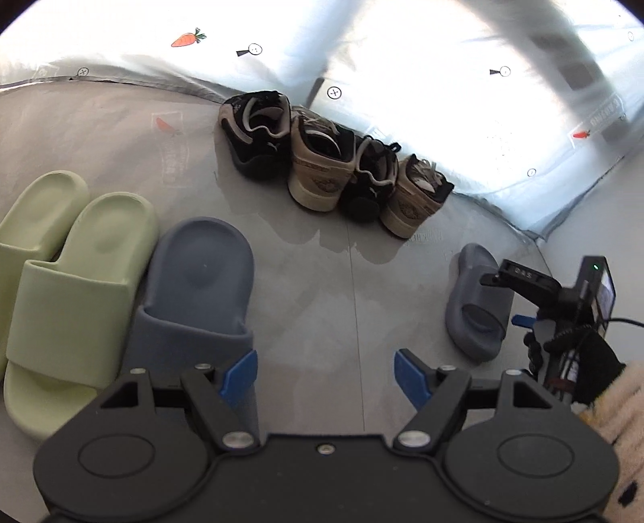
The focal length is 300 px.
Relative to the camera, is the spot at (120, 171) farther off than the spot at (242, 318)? Yes
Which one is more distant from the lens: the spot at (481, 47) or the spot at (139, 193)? spot at (481, 47)
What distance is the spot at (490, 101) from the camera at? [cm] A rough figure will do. 51
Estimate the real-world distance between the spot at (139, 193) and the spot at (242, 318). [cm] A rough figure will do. 22
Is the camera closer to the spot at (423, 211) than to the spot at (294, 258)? No
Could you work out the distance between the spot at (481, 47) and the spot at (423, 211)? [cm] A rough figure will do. 40
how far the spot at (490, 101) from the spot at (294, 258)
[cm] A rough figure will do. 57
